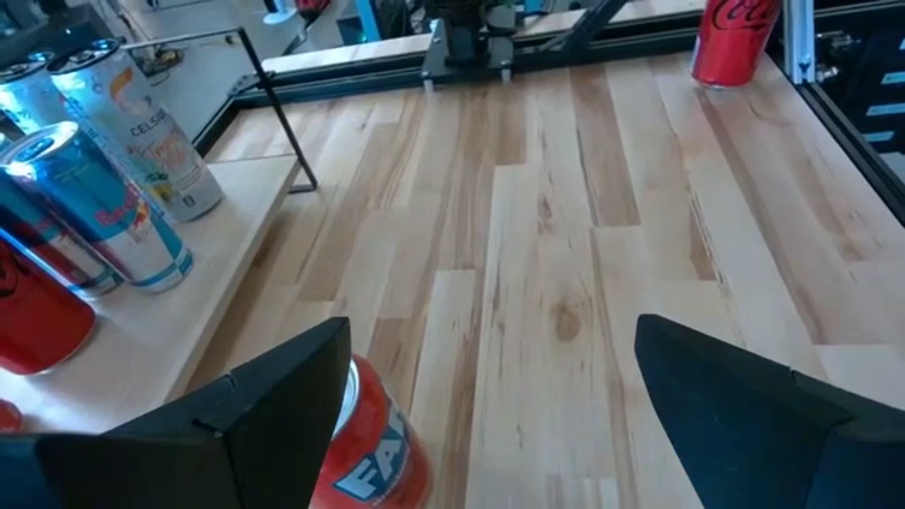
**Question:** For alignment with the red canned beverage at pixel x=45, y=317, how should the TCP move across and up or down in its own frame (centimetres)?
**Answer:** 31.0 left, 9.8 down

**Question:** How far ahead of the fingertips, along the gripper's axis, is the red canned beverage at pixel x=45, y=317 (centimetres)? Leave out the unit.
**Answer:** 19.9

